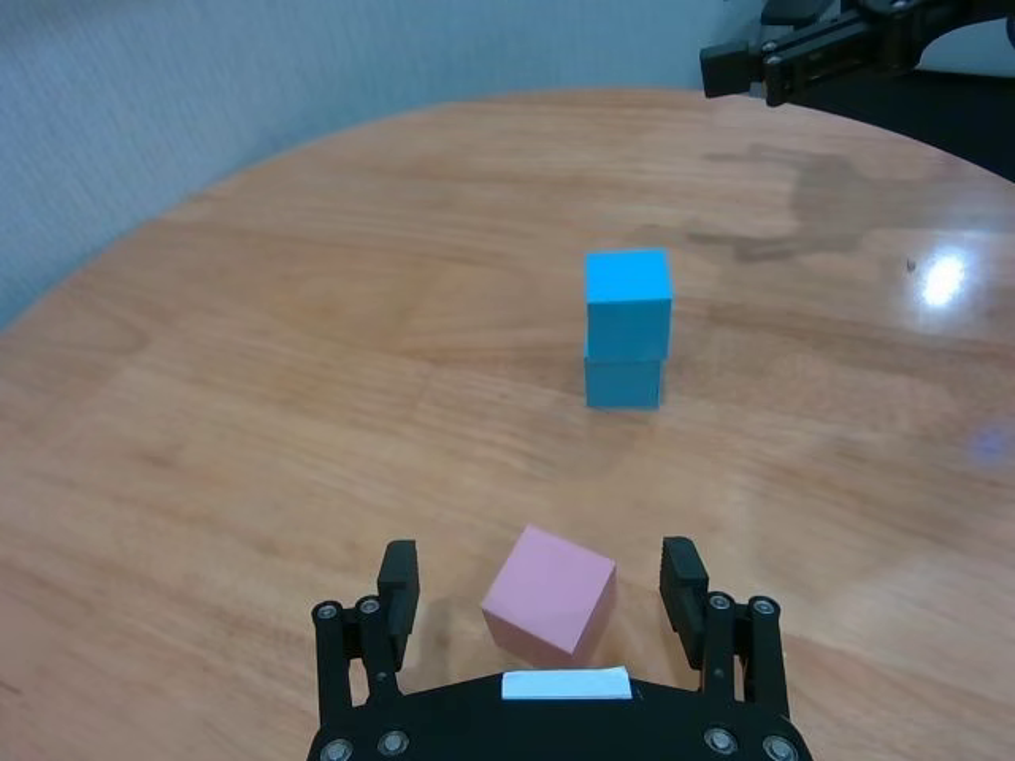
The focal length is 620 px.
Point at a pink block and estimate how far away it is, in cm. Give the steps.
Pixel: (549, 593)
Opposite edges: (523, 658), (575, 544)
Size in pixels = sqrt((575 - 523)^2 + (658 - 544)^2) = 125 px
Real size ≈ 3.9 cm
Depth = focal length * real size / size in pixels = 620 * 3.9 / 125 = 19.3 cm
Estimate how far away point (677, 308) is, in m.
0.299
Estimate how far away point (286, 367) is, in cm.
30.9
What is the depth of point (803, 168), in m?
0.364
